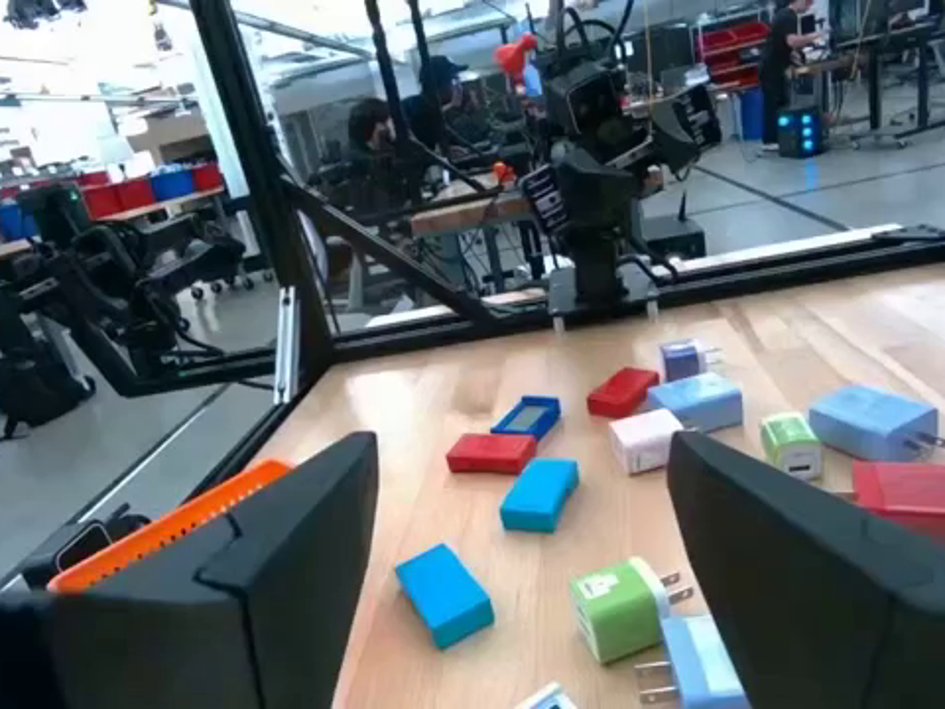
Which is nearer to bumping into the bottom border of the picture: the green plug or the teal block seen at (538, 491)? The green plug.
Suppose the green plug and the blue block seen at (443, 589) swapped spots. In the image, which side of the green plug would the blue block seen at (443, 589) then be on: right or left? Right.
If you nudge a selection box from the green plug to the blue block seen at (443, 589) on this image using arrow keys, do you press right or left? Left.
